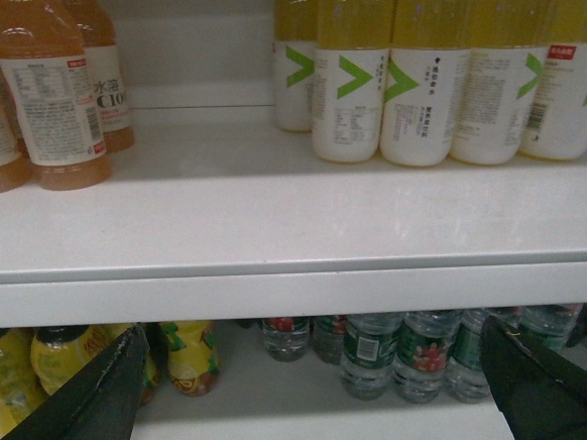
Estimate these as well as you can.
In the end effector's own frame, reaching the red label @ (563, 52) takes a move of 9 inches to the right, 2 inches up and 12 inches forward.
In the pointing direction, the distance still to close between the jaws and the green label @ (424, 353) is 10 inches.
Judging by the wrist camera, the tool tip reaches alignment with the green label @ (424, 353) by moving down.
